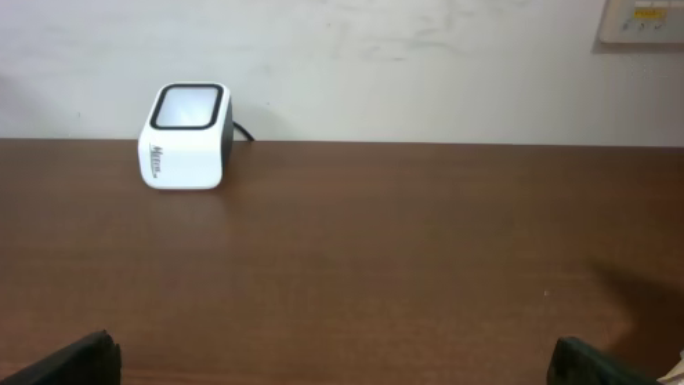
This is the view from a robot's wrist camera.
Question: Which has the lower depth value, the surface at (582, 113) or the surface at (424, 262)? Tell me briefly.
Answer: The surface at (424, 262) is closer.

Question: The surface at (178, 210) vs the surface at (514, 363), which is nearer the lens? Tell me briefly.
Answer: It looks like the surface at (514, 363) is nearer.

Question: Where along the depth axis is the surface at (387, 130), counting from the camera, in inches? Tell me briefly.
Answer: 24 inches, roughly.

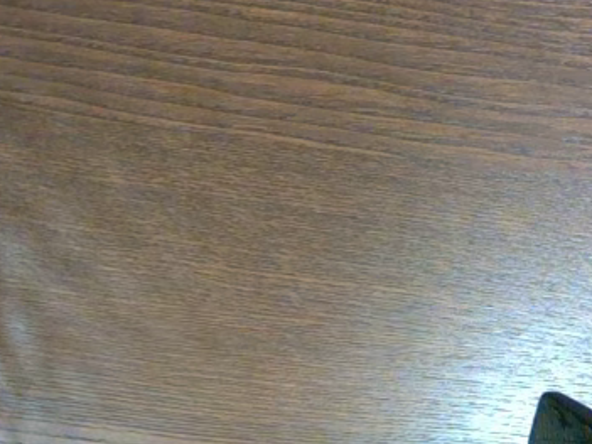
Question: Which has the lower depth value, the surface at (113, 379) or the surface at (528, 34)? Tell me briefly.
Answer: The surface at (528, 34) is closer.

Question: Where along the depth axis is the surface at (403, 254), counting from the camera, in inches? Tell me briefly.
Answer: 8 inches, roughly.

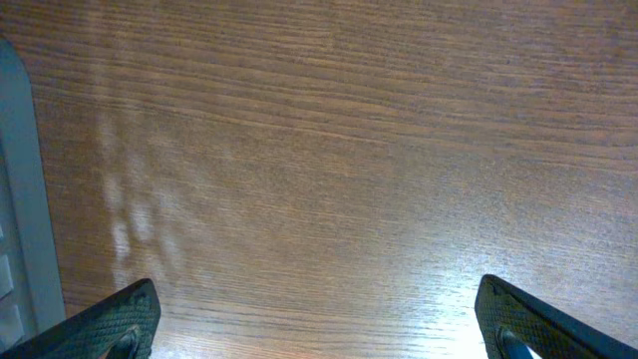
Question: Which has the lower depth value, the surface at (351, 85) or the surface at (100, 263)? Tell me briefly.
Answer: The surface at (351, 85) is closer.

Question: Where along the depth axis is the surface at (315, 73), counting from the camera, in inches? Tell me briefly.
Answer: 8 inches, roughly.

